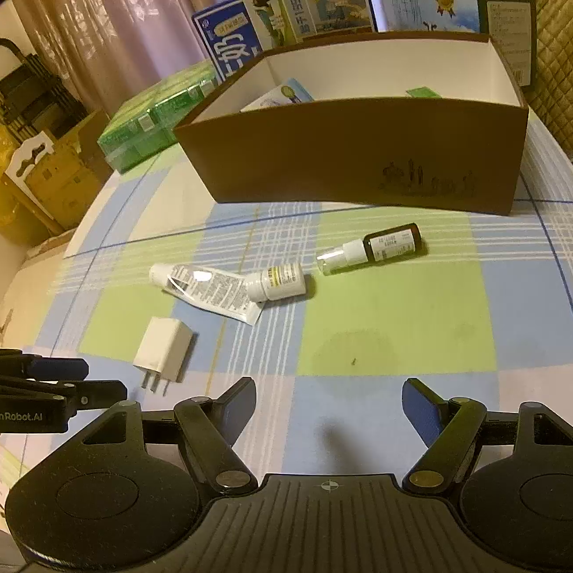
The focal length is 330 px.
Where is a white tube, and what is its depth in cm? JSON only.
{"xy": [218, 291], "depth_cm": 30.1}
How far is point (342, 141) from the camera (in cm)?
26.4
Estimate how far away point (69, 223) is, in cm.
108.2
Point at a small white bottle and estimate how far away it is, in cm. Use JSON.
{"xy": [282, 281], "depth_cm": 26.6}
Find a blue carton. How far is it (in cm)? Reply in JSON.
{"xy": [233, 52], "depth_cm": 41.6}
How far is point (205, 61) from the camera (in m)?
0.556
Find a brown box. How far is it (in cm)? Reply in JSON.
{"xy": [368, 142], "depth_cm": 25.8}
